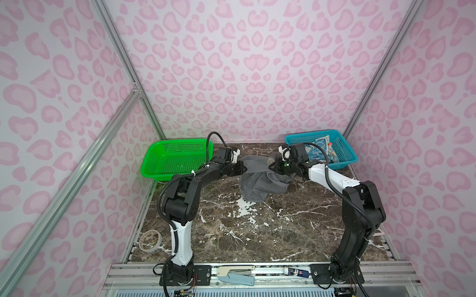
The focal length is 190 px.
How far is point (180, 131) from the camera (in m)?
1.20
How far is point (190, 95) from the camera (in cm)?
100.5
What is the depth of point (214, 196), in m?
0.98
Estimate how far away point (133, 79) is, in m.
0.90
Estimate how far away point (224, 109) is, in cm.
108.0
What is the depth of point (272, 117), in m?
1.12
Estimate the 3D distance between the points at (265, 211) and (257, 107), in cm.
58.1
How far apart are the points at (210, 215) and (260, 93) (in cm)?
69.1
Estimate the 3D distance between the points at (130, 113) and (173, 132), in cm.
29.0
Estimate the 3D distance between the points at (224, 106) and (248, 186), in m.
0.47
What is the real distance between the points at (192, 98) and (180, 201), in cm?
66.2
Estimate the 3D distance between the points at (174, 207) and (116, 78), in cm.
66.1
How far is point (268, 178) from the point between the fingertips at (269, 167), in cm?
6.3
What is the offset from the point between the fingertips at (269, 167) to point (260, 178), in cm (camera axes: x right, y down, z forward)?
-4.1, 6.2, 3.9
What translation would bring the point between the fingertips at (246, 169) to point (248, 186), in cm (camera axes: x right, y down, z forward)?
1.2, 9.0, -1.0
